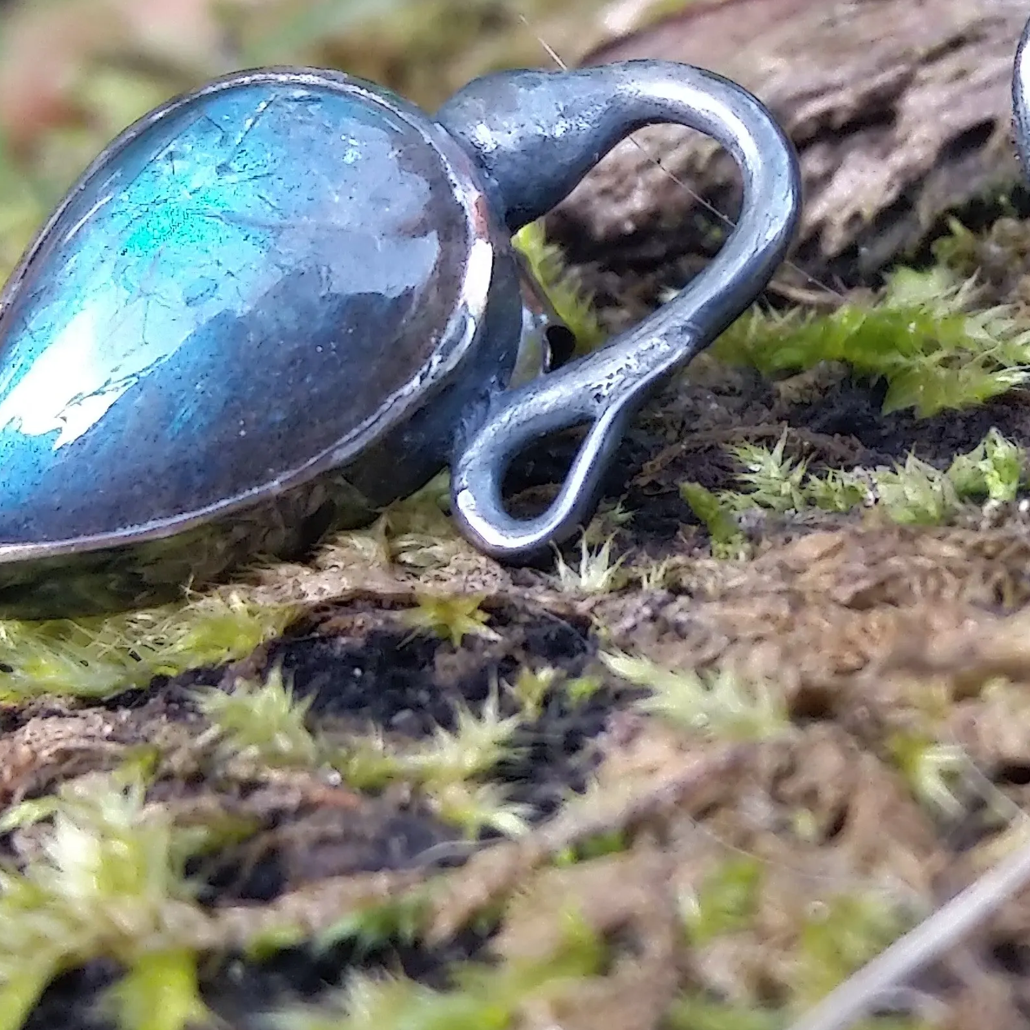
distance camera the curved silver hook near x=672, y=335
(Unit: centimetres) 6.5 centimeters.
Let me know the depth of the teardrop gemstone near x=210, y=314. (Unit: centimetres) 6.2 centimeters.
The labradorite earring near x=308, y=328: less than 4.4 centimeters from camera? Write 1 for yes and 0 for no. 0
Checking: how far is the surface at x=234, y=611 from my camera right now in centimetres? 6.3 centimeters.
